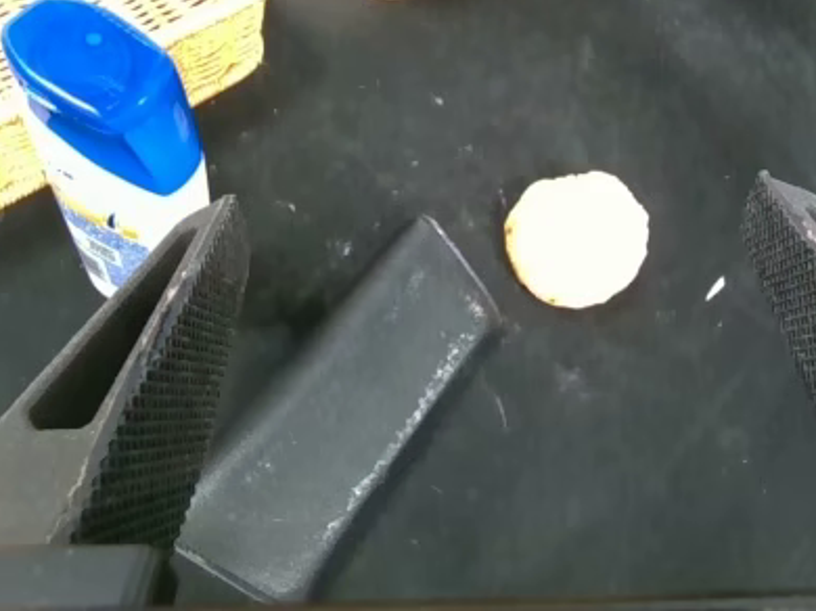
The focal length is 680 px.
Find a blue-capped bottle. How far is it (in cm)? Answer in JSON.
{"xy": [107, 116], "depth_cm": 17.6}
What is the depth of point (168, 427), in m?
0.087
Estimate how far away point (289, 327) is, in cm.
32.9
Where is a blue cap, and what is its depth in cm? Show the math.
Location: (99, 76)
Edge pixels: (66, 142), (146, 38)
Apparent size = sqrt((146 - 66)^2 + (142 - 38)^2) = 131 px
Physical size ≈ 3.6 cm
Depth = focal length * physical size / apparent size = 680 * 3.6 / 131 = 18.7 cm
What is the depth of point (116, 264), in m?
0.260
